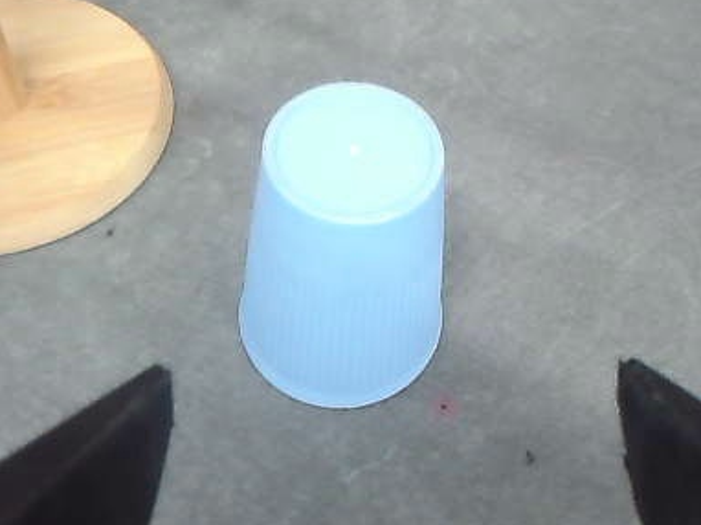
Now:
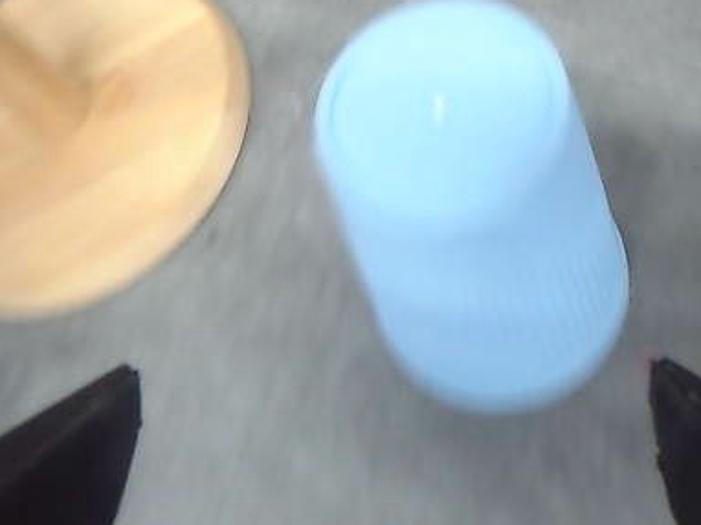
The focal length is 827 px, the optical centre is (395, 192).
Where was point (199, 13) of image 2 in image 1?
[143, 54]
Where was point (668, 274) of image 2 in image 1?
[470, 339]
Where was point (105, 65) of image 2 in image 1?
[51, 71]
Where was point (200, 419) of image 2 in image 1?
[63, 376]
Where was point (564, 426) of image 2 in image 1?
[369, 434]
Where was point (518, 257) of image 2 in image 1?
[382, 268]
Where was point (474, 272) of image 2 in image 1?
[350, 270]
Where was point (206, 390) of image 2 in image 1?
[74, 353]
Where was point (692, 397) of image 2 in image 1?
on the gripper
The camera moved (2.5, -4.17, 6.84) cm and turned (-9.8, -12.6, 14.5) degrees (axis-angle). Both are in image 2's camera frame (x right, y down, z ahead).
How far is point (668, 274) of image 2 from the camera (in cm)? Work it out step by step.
Match in image 1: (470, 339)
Lens distortion: small
With the camera's turn undone = (470, 339) rotated by (9.8, 12.6, -14.5) degrees = (675, 153)
Disparity in y = 153 - 274 = -121 px
Pixels from centre = 153 - 192 = -39 px
Depth = (focal length * move down - pixels from centre * move ahead) / disparity = (827 * (-4.17) - (-39) * 6.84) / (-121) = (-3448.59 - (-266.76)) / (-121) = -3181.83 / (-121) = 26.3 cm
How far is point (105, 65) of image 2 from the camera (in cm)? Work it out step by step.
Match in image 1: (51, 71)
Lens distortion: small
With the camera's turn undone = (51, 71) rotated by (9.8, 12.6, -14.5) degrees = (205, 2)
Disparity in x = 205 - 105 = 100 px
Pixels from centre = 205 - 395 = -190 px
Depth = (focal length * move right - pixels from centre * move ahead) / disparity = (827 * 2.5 - (-190) * 6.84) / 100 = (2067.5 - (-1299.6)) / 100 = 3367.1 / 100 = 33.7 cm
